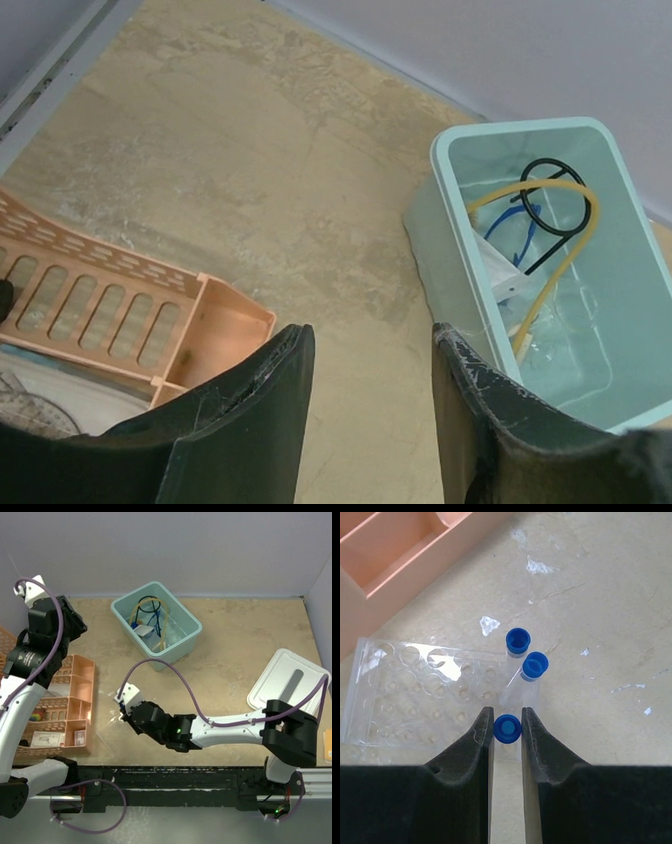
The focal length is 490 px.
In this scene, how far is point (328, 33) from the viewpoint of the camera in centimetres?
59.7

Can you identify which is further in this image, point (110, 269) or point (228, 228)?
point (228, 228)

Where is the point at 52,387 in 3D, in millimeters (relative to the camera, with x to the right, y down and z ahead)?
(-204, 99, 380)

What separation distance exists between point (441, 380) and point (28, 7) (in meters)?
0.553

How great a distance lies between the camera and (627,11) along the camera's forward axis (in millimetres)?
441

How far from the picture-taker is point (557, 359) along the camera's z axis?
53.3 centimetres

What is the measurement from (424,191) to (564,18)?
0.236m

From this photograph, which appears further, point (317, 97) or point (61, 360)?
point (317, 97)

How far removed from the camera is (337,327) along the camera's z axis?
1.598 feet

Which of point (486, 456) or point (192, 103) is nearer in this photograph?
point (486, 456)

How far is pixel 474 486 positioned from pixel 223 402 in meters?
0.044

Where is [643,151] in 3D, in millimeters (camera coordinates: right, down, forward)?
(394, -130, 578)

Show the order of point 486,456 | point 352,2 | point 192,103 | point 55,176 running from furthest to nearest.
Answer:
point 352,2
point 192,103
point 55,176
point 486,456

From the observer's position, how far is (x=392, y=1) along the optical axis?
540 millimetres

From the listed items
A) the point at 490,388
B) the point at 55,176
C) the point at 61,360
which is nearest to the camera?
the point at 490,388

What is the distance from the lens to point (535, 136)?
1.477ft

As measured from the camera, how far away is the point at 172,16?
0.551 m

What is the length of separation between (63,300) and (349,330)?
0.249 m

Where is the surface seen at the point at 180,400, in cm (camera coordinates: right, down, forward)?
(-2.7, 2.6, 9.0)

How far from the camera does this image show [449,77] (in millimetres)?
600

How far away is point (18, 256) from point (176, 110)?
0.643 feet

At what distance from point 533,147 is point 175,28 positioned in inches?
15.83

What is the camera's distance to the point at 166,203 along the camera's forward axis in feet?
1.591
